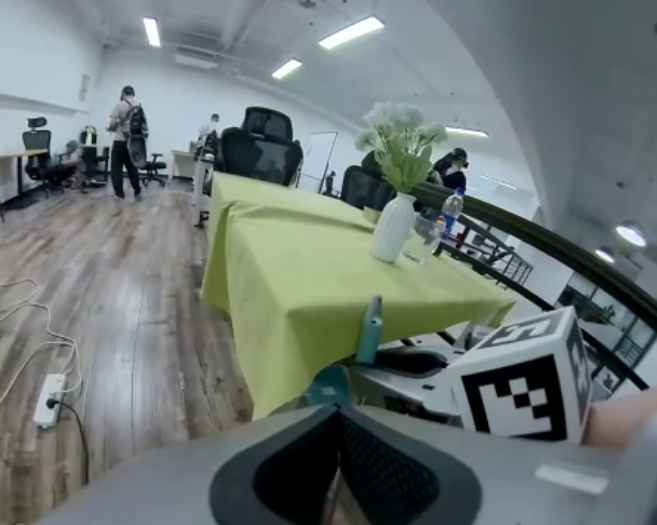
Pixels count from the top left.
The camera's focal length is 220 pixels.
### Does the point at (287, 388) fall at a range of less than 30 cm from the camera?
yes

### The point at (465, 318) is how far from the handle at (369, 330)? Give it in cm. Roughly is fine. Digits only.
28

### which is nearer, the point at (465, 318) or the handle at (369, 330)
handle at (369, 330)

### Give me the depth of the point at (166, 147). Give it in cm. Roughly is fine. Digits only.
402

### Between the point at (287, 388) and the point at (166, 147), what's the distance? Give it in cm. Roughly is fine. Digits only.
579

